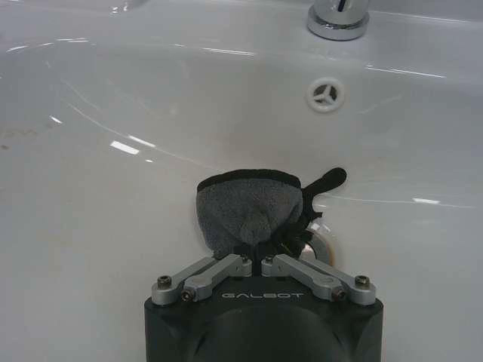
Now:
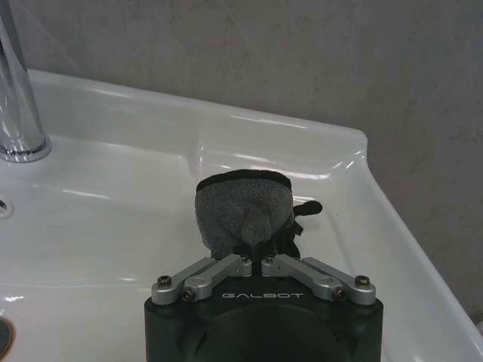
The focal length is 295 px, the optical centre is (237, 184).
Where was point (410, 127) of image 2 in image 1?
out of view
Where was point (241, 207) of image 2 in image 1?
moved
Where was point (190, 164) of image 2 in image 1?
out of view
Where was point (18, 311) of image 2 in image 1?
[335, 225]
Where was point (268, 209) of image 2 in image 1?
moved
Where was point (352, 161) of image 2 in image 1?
out of view
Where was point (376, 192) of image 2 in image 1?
out of view
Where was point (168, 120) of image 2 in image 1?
out of view
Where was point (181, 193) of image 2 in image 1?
out of view
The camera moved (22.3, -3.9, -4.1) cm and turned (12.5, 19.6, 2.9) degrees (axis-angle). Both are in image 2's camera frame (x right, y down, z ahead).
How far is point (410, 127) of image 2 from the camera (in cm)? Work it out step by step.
In image 1: out of view, so can't triangulate
Depth ≈ 41.3 cm
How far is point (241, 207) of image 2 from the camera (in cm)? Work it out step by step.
In image 1: it moved, so can't triangulate
Depth ≈ 20.9 cm
